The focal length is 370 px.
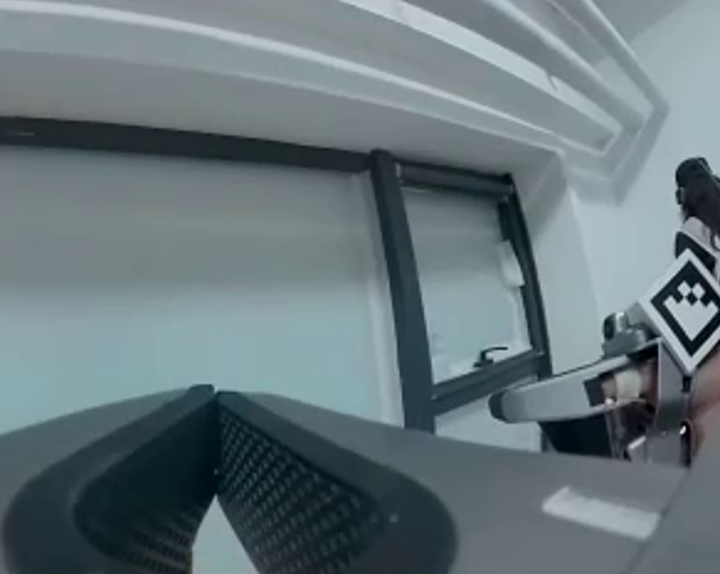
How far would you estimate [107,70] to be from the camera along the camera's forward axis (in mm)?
586

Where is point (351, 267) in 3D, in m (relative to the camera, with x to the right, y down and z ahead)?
(-0.028, -0.068, 1.352)

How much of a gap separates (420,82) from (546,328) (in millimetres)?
1335

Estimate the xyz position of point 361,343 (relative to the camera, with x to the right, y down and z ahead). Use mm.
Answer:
(7, 193, 1331)

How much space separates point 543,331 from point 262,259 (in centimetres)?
148.0

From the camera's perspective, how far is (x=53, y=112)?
0.66m

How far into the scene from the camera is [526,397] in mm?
293

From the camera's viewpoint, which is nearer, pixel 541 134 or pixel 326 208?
pixel 326 208

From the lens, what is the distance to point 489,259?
186.9 centimetres

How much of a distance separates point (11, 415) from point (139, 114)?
0.87 m

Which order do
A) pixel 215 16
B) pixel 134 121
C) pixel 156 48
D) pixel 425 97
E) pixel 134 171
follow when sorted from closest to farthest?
pixel 156 48
pixel 215 16
pixel 134 121
pixel 134 171
pixel 425 97

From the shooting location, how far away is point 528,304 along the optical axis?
1943 mm

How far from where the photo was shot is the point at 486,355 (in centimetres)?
168.2

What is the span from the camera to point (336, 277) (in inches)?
51.31

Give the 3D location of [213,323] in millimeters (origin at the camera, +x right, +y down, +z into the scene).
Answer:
(-401, 116, 1004)

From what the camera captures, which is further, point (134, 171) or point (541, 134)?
point (541, 134)

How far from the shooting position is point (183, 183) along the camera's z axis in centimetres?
99.0

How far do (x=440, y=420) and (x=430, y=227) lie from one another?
750mm

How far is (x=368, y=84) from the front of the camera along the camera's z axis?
1033 millimetres

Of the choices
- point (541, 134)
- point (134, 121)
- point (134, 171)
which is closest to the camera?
point (134, 121)

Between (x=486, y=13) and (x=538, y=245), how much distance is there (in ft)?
3.94

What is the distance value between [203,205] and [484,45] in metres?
1.22

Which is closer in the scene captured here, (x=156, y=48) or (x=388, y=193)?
(x=156, y=48)
